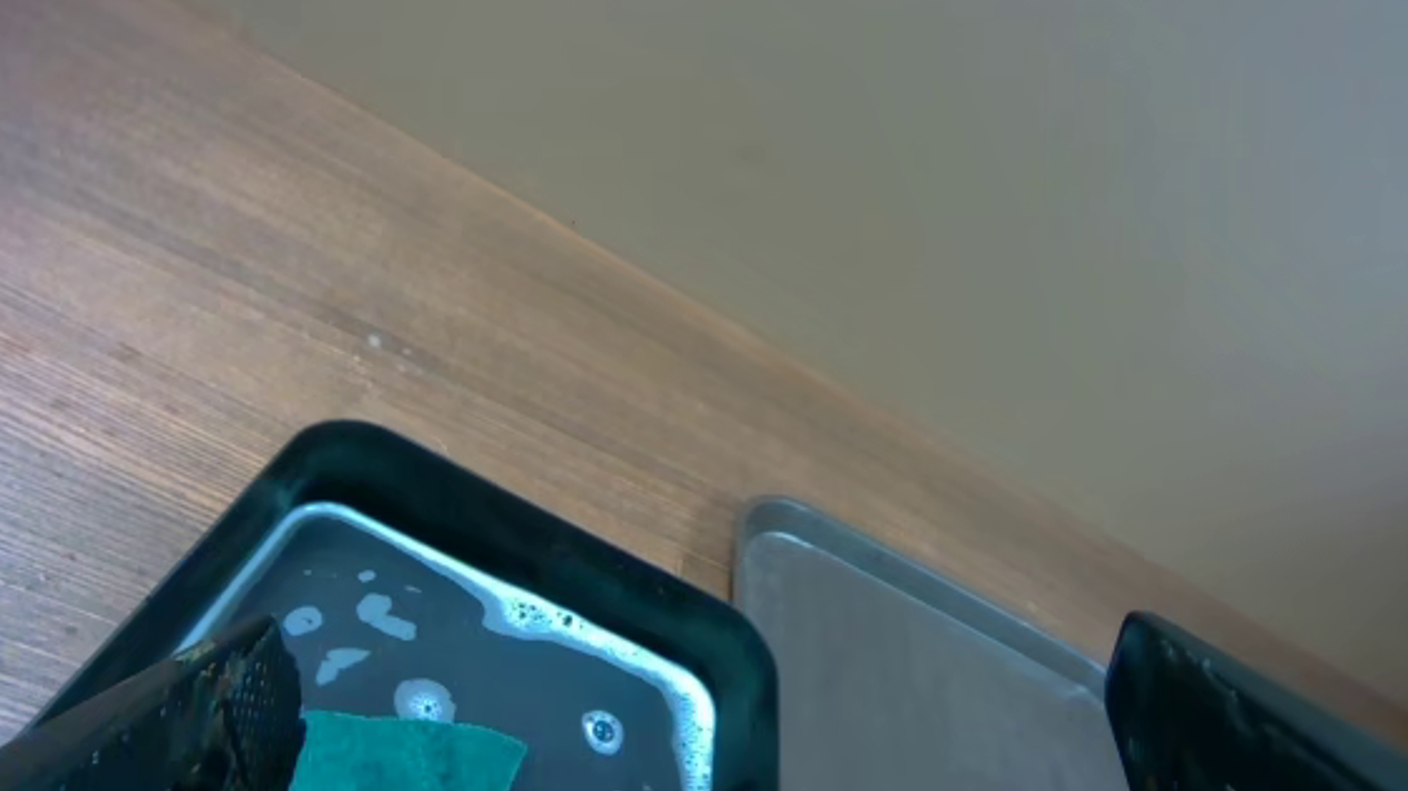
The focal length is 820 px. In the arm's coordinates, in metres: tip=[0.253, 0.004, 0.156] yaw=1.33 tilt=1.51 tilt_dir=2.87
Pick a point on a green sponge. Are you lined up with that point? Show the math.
Green sponge: at (382, 767)
Spot straight below the gripper: below the image
Offset right in the image ~ -0.010 m
Offset up in the image ~ 0.061 m
Image right, in the arm's axes = (cos(yaw), sin(yaw)) = (cos(1.33), sin(1.33)) = (0.238, 0.971)
Image up, in the arm's axes = (-sin(yaw), cos(yaw)) = (-0.971, 0.238)
Move = offset right * image right + offset up * image up = -0.010 * (0.238, 0.971) + 0.061 * (-0.971, 0.238) = (-0.062, 0.005) m
Goal = tip + move = (0.253, 0.004) + (-0.062, 0.005) = (0.191, 0.009) m
Distance to move = sqrt((-0.062)**2 + 0.005**2) = 0.062 m
Lined up (within 0.02 m)? 0.062 >= 0.02, so no
